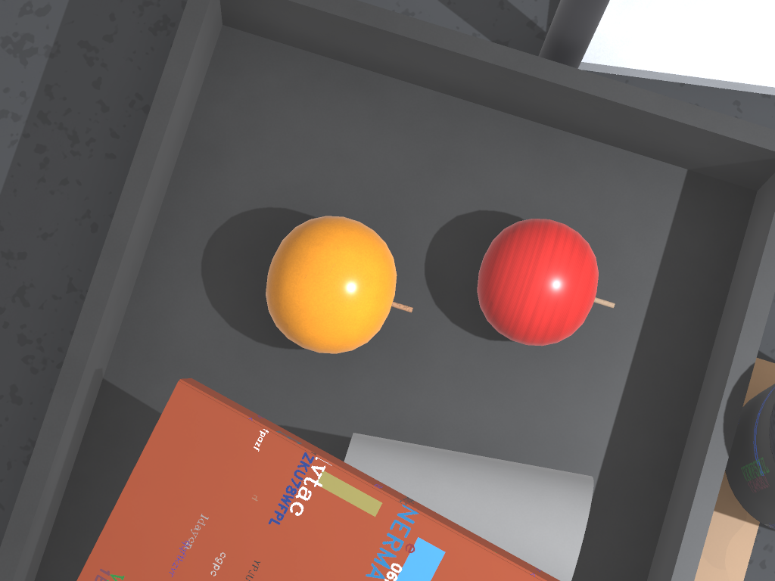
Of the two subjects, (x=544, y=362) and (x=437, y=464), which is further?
(x=544, y=362)

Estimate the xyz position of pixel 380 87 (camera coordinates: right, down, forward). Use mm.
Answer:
(-4, -102, 1069)

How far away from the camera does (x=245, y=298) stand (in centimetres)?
104.7

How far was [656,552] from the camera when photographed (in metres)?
1.03

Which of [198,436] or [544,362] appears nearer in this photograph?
[198,436]

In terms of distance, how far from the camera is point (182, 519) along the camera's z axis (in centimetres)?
94.7

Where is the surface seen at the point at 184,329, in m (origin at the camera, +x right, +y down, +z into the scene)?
(-0.099, 0.019, 1.043)

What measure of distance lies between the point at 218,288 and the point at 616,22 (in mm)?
239

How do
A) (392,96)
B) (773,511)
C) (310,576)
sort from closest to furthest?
1. (310,576)
2. (773,511)
3. (392,96)

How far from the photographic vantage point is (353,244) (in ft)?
3.25

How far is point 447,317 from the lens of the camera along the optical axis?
41.32 inches

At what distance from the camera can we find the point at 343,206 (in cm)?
105.7

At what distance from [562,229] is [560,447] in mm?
110

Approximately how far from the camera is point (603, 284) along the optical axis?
1.06m

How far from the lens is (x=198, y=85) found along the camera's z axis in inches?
41.45

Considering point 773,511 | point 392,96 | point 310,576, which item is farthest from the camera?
point 392,96

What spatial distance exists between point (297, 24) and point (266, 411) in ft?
0.62

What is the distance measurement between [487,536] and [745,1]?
12.46 inches

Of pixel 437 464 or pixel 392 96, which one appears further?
pixel 392 96

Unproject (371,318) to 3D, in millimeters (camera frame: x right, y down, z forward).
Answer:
(-8, 13, 996)

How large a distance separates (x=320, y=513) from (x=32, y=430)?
0.577 ft

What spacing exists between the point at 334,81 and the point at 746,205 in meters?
0.21

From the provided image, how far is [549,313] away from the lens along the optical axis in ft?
3.27
